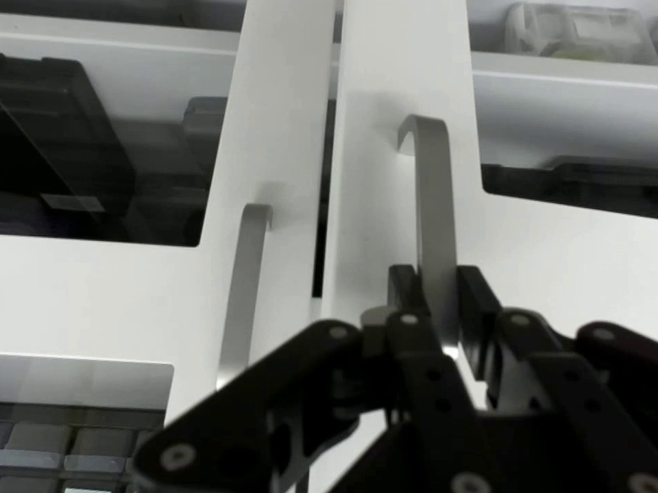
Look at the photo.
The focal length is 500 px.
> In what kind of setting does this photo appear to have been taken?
The photo appears to have been taken in front of a white storage cabinet with items stored inside.
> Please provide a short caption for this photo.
A black robotic gripper reaches for a handle on a white cabinet door.
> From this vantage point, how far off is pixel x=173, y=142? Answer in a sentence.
In this image, the depth of pixel x=173, y=142 is roughly 0.530 meters.
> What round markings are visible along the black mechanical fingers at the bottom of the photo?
Silver-grey screw or pin heads
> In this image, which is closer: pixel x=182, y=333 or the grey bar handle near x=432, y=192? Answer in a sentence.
Comparing pixel x=182, y=333 with the grey bar handle near x=432, y=192, the nearer to the camera is the grey bar handle near x=432, y=192.
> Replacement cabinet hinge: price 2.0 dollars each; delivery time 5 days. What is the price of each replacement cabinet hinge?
Each replacement cabinet hinge costs 2.0 dollars.
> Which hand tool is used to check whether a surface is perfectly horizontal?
A spirit level
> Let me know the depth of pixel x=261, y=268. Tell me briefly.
Pixel x=261, y=268 lies at roughly 0.276 meters from the camera.
